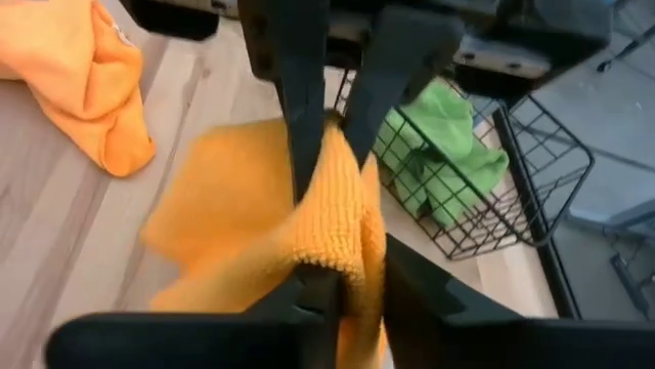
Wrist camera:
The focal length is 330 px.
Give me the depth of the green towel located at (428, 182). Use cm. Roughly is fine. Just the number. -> 39
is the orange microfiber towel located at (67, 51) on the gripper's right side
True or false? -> False
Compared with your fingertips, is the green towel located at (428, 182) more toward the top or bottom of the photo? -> Top
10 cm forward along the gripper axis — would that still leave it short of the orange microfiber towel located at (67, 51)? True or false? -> True
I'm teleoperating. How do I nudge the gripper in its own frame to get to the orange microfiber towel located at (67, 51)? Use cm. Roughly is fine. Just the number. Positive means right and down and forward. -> -26, -7, 24
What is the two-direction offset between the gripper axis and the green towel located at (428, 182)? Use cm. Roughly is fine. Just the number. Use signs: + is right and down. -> 11, 8
